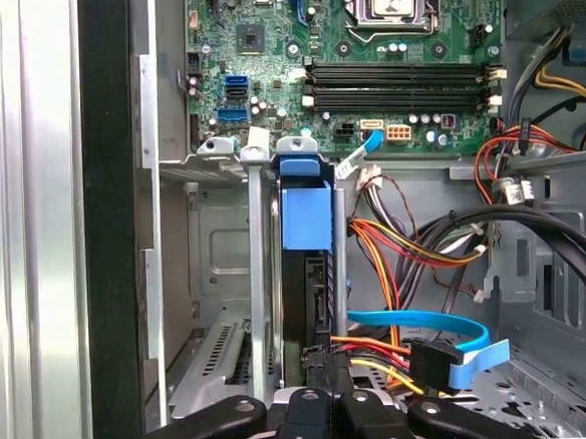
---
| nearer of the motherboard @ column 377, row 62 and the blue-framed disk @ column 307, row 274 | The blue-framed disk |
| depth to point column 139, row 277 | 6.2 inches |
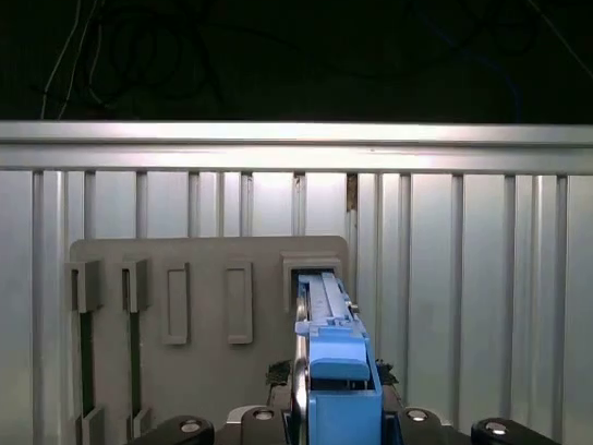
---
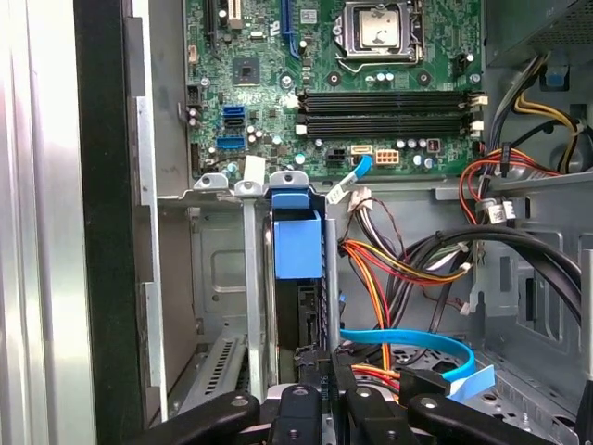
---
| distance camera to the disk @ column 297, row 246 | 6.5 inches |
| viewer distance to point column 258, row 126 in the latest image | 11.9 inches |
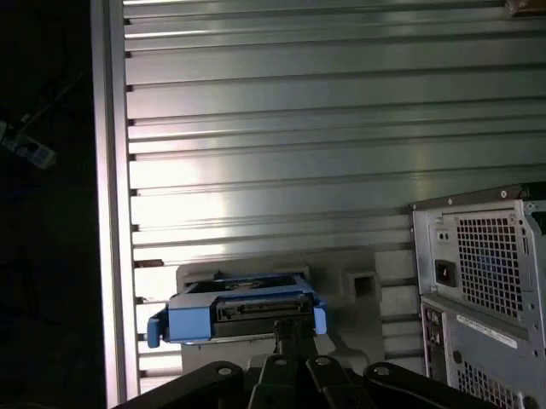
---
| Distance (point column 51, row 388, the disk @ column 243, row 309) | 51.5 inches |
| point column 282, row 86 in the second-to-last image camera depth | 11.9 inches |
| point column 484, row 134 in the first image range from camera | 12.4 inches |
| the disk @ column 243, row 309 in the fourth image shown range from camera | 8.6 inches |
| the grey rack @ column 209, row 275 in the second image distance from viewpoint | 12.4 inches |
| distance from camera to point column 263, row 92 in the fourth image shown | 15.1 inches |
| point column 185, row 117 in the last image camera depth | 15.0 inches |
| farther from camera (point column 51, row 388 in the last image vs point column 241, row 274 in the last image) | Point column 51, row 388 in the last image |
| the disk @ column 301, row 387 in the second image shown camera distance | 5.2 inches |
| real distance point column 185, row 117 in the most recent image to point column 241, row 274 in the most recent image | 7.4 inches |
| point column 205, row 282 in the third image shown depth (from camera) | 12.6 inches |
